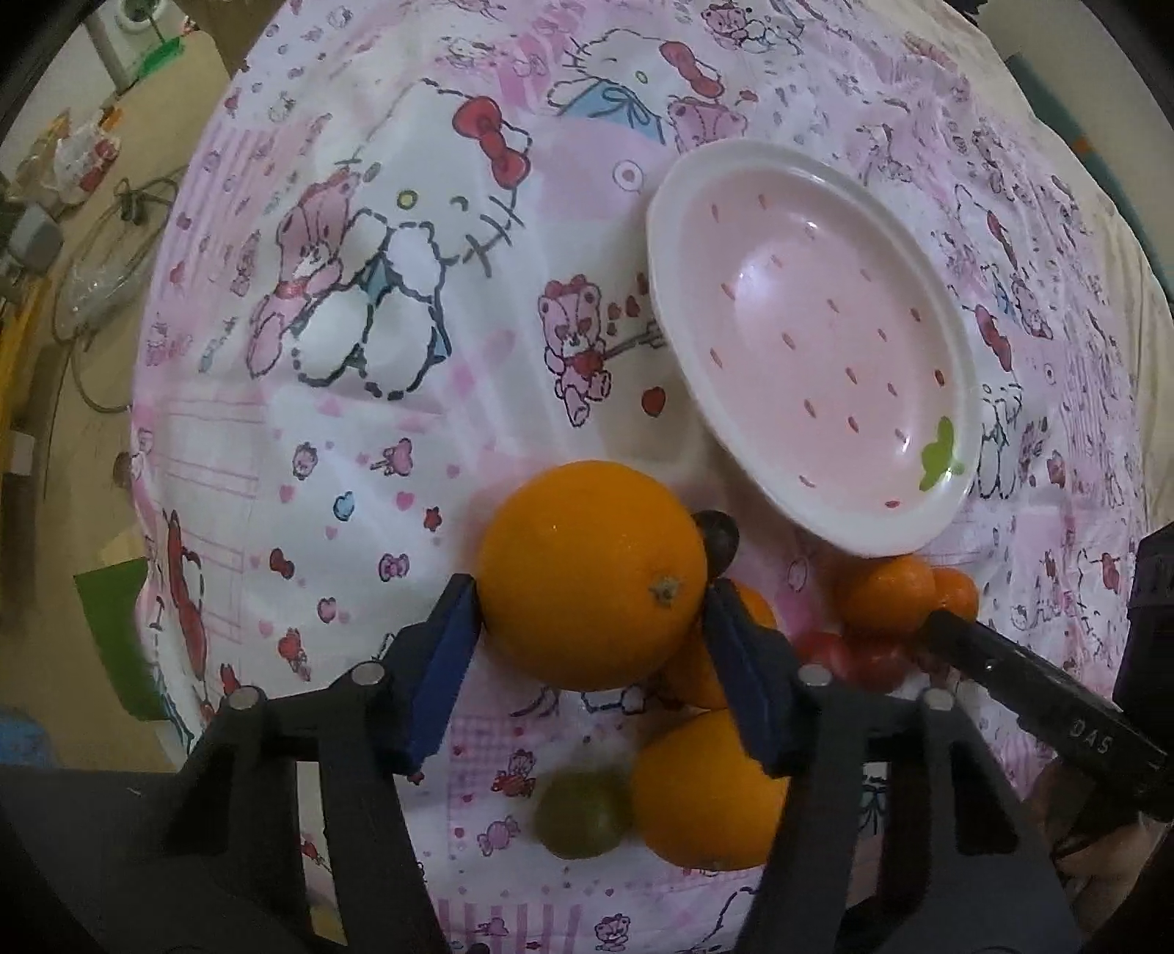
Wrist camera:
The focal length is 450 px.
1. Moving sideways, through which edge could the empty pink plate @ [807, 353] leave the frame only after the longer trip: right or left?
left
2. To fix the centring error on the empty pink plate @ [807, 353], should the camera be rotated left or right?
right
